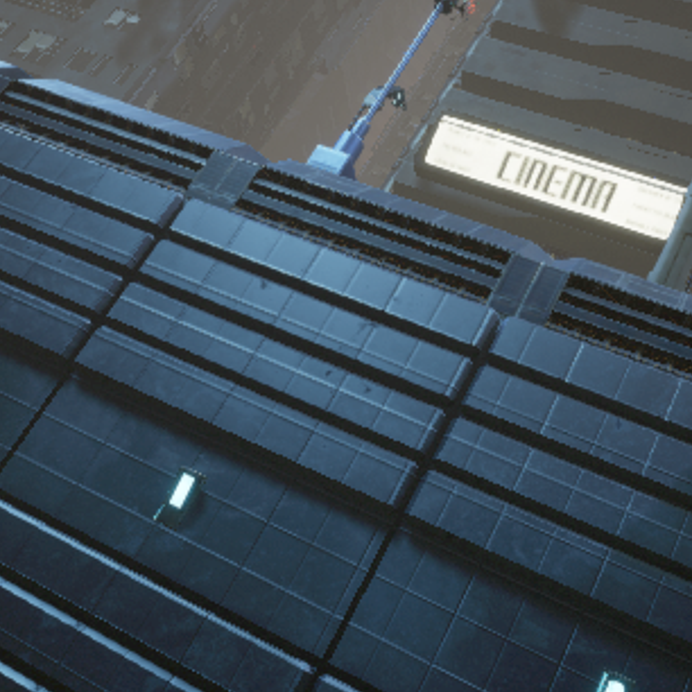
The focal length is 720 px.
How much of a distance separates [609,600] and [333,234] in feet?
25.3

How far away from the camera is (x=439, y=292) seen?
11634 mm

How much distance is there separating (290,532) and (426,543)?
197 cm

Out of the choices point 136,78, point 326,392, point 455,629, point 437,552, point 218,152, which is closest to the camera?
point 455,629

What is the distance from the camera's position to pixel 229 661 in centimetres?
918

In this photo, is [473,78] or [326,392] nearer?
[326,392]

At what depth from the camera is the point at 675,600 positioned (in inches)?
341

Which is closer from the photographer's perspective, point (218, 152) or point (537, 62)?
point (218, 152)

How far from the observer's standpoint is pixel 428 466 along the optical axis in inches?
418

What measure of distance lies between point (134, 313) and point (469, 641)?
294 inches

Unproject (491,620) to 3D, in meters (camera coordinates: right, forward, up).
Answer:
(1.96, 9.10, -3.69)

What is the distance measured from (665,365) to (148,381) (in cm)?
804

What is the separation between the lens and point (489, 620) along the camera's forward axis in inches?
359

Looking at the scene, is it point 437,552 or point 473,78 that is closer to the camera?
point 437,552

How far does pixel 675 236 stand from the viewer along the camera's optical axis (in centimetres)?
1485

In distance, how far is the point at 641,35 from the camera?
3033 cm

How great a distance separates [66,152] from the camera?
14.5 m

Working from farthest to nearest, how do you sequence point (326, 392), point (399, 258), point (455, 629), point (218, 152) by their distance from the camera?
point (218, 152) > point (399, 258) > point (326, 392) > point (455, 629)

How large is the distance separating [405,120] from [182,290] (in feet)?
196

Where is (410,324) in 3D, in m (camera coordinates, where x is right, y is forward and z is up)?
(1.03, 11.46, 0.26)

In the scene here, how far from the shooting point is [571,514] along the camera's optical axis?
9470mm

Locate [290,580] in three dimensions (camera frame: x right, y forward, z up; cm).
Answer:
(-77, 983, -332)

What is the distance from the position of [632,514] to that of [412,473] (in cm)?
307
